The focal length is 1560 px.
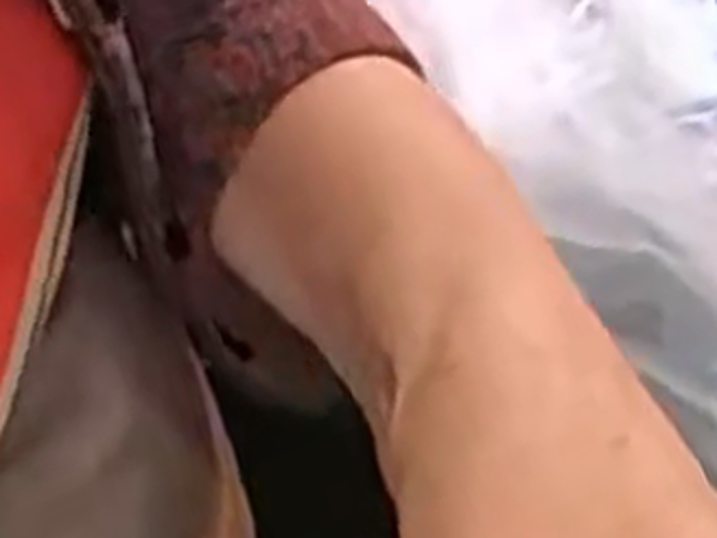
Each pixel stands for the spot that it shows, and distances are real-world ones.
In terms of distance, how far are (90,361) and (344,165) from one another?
6.3cm

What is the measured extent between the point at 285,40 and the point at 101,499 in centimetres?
9.8

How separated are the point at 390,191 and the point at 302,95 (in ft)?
0.105

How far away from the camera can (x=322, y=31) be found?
320 mm

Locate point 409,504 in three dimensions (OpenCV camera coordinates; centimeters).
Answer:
(0.9, 3.9, 26.5)

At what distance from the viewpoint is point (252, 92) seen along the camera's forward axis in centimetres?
32.2

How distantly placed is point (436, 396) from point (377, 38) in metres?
0.093

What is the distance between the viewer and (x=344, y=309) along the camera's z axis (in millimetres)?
311

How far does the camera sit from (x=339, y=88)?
0.315 m

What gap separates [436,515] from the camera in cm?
25.9

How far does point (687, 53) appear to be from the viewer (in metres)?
0.406

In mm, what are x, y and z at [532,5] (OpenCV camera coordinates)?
(49, -74, 431)

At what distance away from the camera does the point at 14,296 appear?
26.6 centimetres

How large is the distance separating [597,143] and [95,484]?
0.547ft

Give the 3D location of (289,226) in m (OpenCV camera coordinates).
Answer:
(-0.014, -0.009, 0.318)

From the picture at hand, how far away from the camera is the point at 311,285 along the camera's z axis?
0.320m

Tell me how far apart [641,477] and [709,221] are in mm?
111

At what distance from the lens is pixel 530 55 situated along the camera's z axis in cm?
42.5
